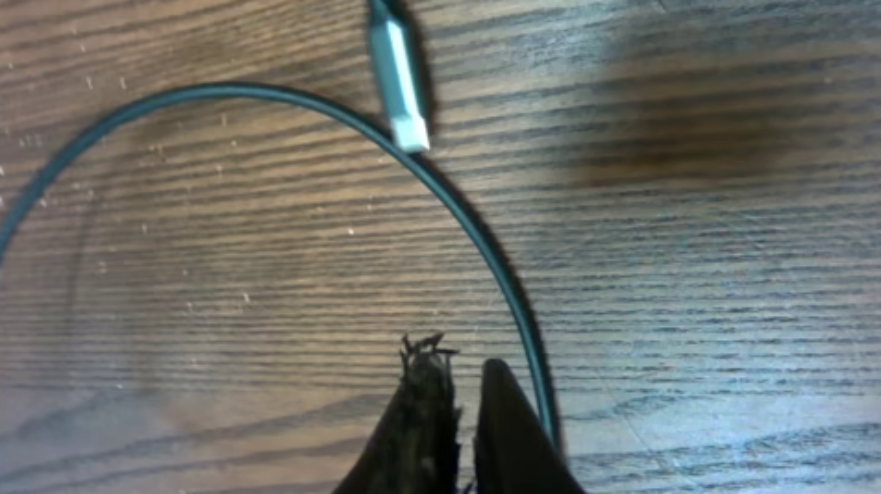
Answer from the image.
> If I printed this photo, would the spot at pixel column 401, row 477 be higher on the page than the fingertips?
no
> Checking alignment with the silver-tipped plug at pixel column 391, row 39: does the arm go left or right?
left
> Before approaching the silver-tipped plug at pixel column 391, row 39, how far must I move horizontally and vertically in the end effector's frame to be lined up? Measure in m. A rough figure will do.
0.02 metres left / 0.04 metres up
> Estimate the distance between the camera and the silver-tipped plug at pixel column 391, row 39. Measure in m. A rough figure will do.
0.14 metres
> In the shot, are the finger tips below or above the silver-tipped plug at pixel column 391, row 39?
below
